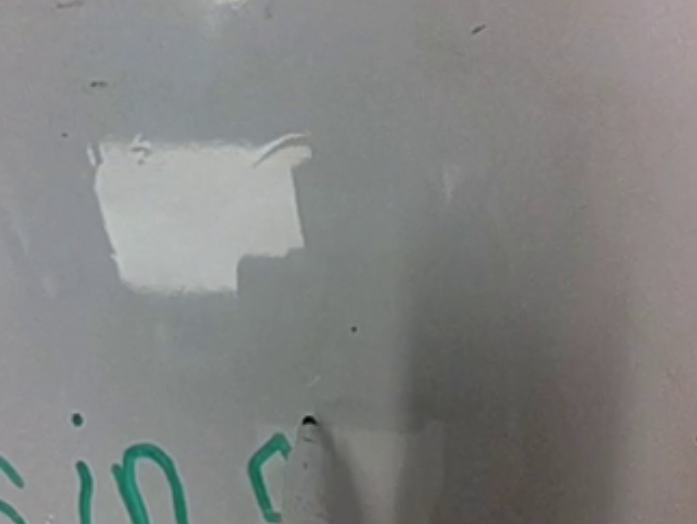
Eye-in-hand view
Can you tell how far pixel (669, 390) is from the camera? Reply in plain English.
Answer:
In this image, the depth of pixel (669, 390) is roughly 6.1 inches.
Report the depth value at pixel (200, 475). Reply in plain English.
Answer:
The distance between the lens and pixel (200, 475) is 6.3 inches.
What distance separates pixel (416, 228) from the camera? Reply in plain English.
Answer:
In camera coordinates, pixel (416, 228) has a depth of 5.8 inches.
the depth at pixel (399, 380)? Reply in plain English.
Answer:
In this image, the depth of pixel (399, 380) is roughly 6.1 inches.
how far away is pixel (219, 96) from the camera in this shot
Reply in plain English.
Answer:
Pixel (219, 96) lies at roughly 5.6 inches from the camera.
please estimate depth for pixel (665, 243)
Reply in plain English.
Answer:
The depth of pixel (665, 243) is 5.8 inches.
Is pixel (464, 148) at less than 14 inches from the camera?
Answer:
Yes
